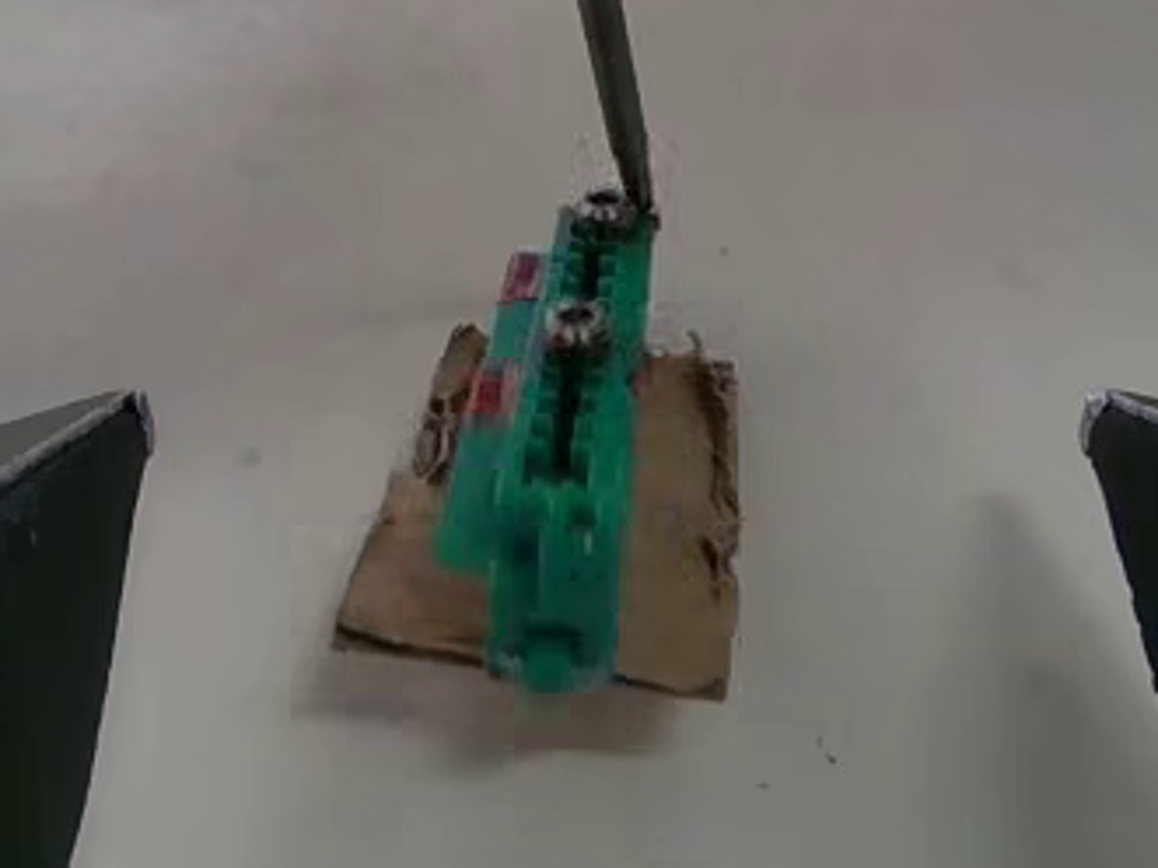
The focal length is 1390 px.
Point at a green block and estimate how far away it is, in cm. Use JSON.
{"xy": [533, 523], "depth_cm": 9.5}
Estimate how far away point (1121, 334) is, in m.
0.120
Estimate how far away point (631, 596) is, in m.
0.105
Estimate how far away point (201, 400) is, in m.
0.124
